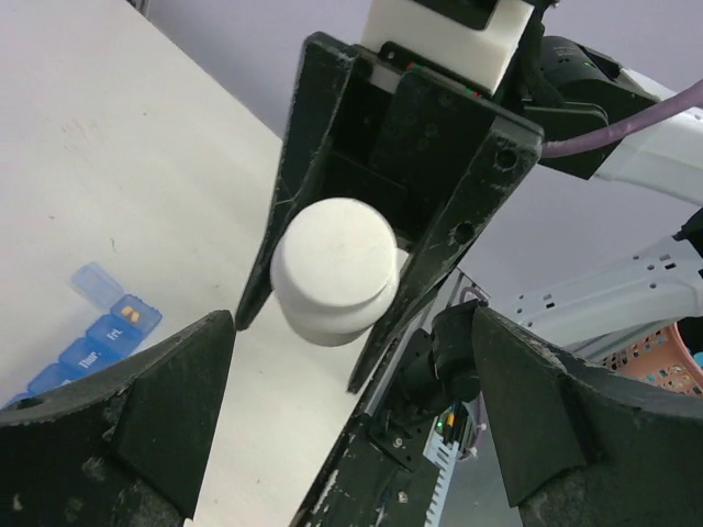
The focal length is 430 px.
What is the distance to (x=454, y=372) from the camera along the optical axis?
1.429 ft

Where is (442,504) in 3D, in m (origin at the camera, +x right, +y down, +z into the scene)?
(0.092, 0.265, 0.466)

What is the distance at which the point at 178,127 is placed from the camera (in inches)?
23.60

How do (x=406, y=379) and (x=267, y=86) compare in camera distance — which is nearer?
(x=406, y=379)

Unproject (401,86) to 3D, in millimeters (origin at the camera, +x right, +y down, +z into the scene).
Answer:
(17, -69, 166)

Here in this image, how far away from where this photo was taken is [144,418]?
8.6 cm

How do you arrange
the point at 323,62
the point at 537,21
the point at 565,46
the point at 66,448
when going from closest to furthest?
the point at 66,448 → the point at 323,62 → the point at 537,21 → the point at 565,46

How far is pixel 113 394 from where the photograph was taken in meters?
0.078

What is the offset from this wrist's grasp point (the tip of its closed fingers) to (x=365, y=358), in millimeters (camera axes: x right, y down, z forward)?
(5, 21, 30)

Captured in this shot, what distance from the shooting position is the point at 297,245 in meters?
0.143

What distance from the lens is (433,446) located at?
1.669ft

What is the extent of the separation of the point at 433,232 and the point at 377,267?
0.039 metres

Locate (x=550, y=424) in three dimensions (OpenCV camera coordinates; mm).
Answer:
(40, 34, 89)

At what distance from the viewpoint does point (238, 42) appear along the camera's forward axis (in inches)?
29.19

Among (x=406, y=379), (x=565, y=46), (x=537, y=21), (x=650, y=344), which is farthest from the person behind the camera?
(x=650, y=344)

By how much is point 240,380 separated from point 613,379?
39.4 cm

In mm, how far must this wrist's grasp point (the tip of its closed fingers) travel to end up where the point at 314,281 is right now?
20

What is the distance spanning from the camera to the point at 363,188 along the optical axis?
0.201 m

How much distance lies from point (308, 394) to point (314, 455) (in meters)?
0.062

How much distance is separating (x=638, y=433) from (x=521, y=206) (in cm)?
67.8

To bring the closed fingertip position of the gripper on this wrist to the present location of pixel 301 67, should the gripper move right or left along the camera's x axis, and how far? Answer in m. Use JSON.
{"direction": "left", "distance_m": 0.019}

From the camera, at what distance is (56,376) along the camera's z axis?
324 millimetres

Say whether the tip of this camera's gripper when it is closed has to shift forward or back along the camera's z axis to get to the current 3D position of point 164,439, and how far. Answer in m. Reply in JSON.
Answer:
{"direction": "back", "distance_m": 0.055}

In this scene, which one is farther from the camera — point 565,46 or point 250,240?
point 250,240

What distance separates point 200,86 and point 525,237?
1.927 ft

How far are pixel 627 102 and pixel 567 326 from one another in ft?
0.739

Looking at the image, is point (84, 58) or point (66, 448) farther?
point (84, 58)
